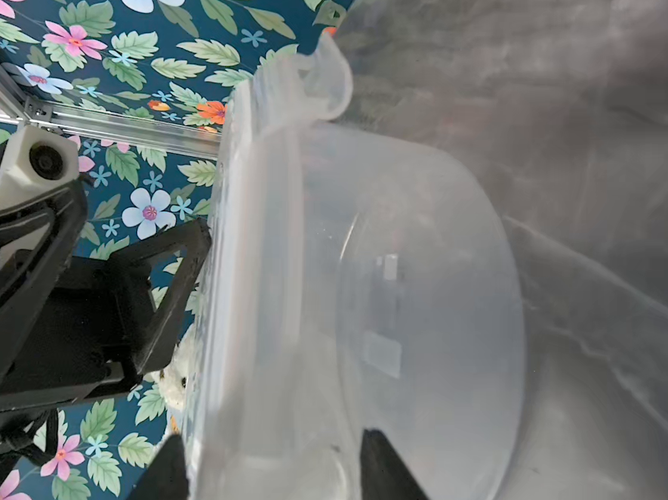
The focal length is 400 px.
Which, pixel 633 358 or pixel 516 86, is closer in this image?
pixel 633 358

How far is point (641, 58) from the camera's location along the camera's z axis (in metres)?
0.103

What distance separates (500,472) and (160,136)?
0.660m

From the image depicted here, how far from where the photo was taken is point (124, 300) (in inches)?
7.72

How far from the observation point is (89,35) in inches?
15.57

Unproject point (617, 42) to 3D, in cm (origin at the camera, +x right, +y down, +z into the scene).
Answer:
(6.7, -4.7, 10.8)

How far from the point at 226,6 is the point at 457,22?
27.3 centimetres

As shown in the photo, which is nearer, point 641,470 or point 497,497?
point 641,470

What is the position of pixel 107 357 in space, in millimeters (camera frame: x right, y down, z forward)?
(-112, 50, 185)

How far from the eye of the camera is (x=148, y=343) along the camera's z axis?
0.616 ft

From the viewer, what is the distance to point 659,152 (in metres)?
0.098

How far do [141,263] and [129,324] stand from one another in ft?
0.098

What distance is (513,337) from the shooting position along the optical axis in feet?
0.423

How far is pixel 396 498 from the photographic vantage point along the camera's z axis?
0.250 feet

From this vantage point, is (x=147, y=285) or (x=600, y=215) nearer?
(x=600, y=215)

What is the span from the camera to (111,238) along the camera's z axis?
0.626 m

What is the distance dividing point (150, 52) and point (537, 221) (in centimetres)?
45.7

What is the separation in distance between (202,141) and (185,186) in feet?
0.265

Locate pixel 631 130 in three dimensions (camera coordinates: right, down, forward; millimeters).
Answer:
(66, -26, 104)

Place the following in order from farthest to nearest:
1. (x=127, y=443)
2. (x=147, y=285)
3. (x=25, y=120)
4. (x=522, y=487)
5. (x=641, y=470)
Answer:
1. (x=127, y=443)
2. (x=25, y=120)
3. (x=147, y=285)
4. (x=522, y=487)
5. (x=641, y=470)

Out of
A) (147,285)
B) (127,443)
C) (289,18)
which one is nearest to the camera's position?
(147,285)

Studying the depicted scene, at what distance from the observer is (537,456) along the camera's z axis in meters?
0.118

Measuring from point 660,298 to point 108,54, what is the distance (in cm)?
52.8
